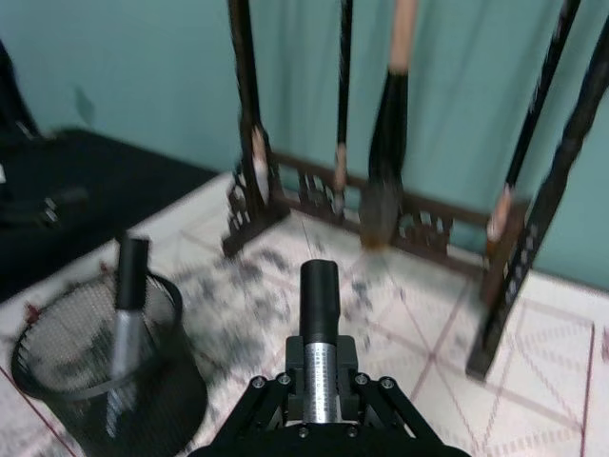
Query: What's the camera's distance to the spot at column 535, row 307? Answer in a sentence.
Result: In this image, the depth of the spot at column 535, row 307 is roughly 32.2 cm.
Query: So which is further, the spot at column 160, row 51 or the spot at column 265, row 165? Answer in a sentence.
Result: Of the two, the spot at column 160, row 51 and the spot at column 265, row 165, the farther is the spot at column 160, row 51.
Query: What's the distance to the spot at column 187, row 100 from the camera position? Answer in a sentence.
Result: The z-distance from the camera to the spot at column 187, row 100 is 53.1 cm.
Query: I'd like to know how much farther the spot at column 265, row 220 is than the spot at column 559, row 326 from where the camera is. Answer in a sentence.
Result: The camera's distance to the spot at column 265, row 220 is greater than its distance to the spot at column 559, row 326 by 11.4 cm.
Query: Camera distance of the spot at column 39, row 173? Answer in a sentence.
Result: Relative to the camera, the spot at column 39, row 173 sits at a depth of 57.0 cm.
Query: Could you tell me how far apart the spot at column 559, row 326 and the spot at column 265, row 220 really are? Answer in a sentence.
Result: A straight line from the spot at column 559, row 326 to the spot at column 265, row 220 would be 29.0 cm long.
